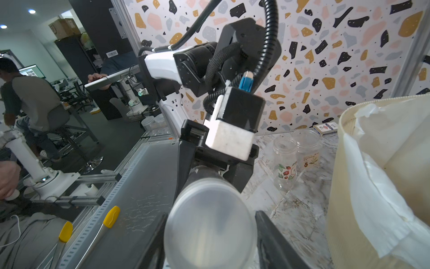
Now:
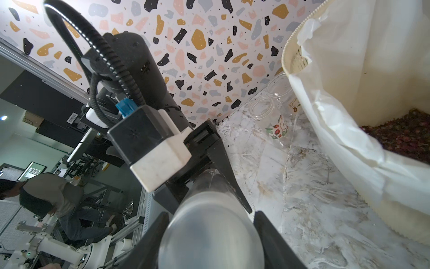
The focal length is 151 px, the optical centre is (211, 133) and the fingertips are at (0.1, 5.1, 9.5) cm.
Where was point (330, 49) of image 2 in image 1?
[372, 134]
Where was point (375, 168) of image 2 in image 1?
[405, 222]
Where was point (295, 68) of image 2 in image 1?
[348, 131]
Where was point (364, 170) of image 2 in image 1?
[393, 220]
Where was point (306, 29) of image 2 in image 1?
[366, 109]
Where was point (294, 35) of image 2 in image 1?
[356, 107]
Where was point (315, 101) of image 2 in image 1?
[365, 160]
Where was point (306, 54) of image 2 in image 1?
[359, 126]
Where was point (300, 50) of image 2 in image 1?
[354, 121]
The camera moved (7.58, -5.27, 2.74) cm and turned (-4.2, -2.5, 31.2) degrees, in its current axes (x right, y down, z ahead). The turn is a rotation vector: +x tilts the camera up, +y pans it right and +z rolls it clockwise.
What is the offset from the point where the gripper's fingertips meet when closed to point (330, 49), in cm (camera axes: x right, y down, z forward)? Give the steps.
Same point in image 1: (372, 134)
Lens distortion: small
Without the rotation = (372, 134) rotated by (4.2, 2.5, -31.2) degrees = (363, 32)
Shift in x = 363 - 330 = 33 px
Pixels from centre = 363 - 211 = 152 px
Depth = (focal length × move right - pixels from centre × move ahead) / shift = (151 × 7.58 - 152 × 2.74) / 33 = (1144.58 - 416.48) / 33 = 728.1 / 33 = 22.1 cm
Right of the camera ≈ 17.5 cm
Down from the camera ≈ -11.5 cm
From the fingertips = (right, down, depth) - fingertips = (17.5, -11.5, 22.1) - (0.1, 5.1, 9.5) = (17.4, -16.6, 12.6) cm
Between the fingers? no
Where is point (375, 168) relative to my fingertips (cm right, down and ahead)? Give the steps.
Same point in image 1: (405, 222)
Lens distortion: small
Without the rotation = (405, 222) rotated by (4.2, 2.5, -31.2) degrees = (437, 95)
Shift in y = 95 - 168 = -73 px
Pixels from centre = 95 - 133 = -38 px
Depth = (focal length × move down - pixels from centre × move ahead) / shift = (151 × (-5.27) - (-38) × 2.74) / (-73) = (-795.77 - (-104.12)) / (-73) = -691.65 / (-73) = 9.5 cm
Right of the camera = (x - centre x) × depth / focal length = (375 - 211) × 9.5 / 151 = 10.3 cm
Down from the camera = (y - centre y) × depth / focal length = (168 - 133) × 9.5 / 151 = 2.2 cm
From the fingertips = (right, down, depth) - fingertips = (10.3, 2.2, 9.5) - (0.1, 5.1, 9.5) = (10.2, -2.9, 0.0) cm
Between the fingers? no
